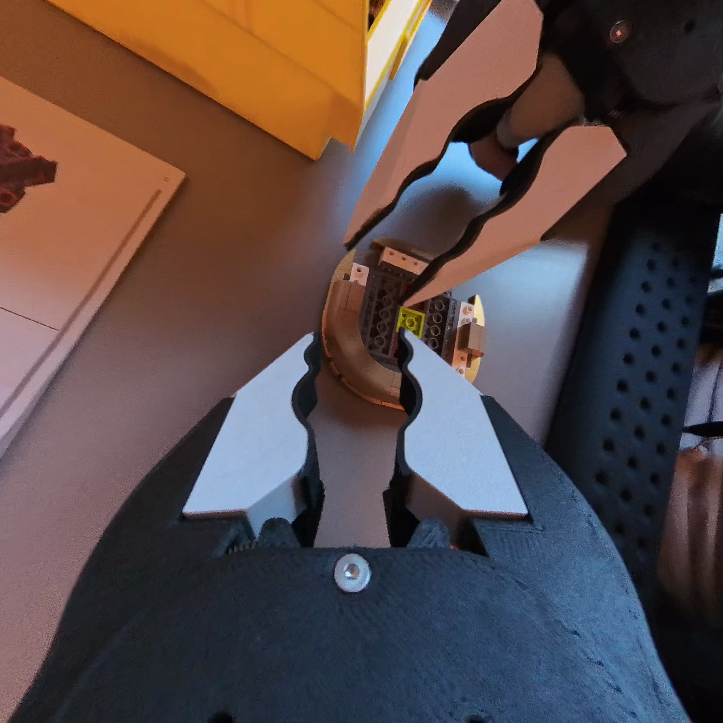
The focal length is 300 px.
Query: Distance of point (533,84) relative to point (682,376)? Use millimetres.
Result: It comes to 230 millimetres.
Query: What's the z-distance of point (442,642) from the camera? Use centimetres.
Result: It's roughly 4.3 centimetres from the lens.
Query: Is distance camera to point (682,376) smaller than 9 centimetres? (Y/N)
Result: N
